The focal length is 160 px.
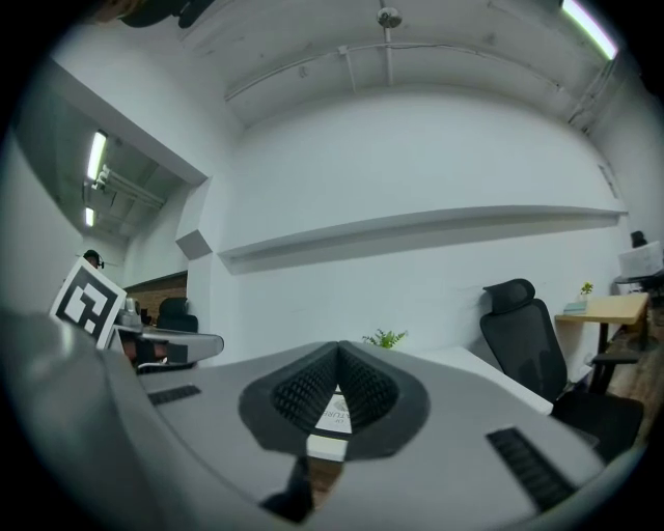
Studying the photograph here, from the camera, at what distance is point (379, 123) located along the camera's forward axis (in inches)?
37.56

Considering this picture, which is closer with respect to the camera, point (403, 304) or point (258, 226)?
point (403, 304)

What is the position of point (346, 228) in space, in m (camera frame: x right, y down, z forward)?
(0.060, -0.199, 0.878)

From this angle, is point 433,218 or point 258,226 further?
point 258,226

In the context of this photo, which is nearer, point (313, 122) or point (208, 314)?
point (208, 314)

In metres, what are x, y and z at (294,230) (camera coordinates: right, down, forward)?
(-0.241, -0.192, 0.889)

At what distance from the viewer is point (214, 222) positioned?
3.426 ft

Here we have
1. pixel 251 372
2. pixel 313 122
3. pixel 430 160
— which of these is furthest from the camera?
pixel 313 122

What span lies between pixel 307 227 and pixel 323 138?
808 millimetres

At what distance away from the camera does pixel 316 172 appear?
960 mm

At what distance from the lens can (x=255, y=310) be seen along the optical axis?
1031 mm

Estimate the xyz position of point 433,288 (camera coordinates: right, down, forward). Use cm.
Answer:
(54.5, 14.2, 78.6)

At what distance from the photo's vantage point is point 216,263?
1033mm

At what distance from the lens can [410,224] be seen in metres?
0.88

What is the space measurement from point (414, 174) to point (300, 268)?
90.9 centimetres

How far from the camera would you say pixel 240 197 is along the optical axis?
1.12m

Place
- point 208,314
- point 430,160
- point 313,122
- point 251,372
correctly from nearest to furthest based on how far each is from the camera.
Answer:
point 251,372, point 430,160, point 208,314, point 313,122

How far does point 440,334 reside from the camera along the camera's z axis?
0.72 metres

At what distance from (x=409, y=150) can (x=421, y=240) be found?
59.2 centimetres

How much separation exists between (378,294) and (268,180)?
3.699 feet

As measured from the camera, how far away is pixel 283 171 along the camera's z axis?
1051mm

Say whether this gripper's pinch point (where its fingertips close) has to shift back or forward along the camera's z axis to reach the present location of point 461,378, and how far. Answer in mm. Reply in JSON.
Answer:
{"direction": "back", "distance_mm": 58}

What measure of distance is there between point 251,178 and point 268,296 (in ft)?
3.22

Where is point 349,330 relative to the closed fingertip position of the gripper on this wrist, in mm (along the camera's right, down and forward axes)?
(85, 329, 745)

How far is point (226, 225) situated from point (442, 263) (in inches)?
60.38

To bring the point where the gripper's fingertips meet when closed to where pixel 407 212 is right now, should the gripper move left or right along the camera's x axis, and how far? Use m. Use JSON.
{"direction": "right", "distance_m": 0.378}

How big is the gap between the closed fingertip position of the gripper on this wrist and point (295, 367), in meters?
0.04
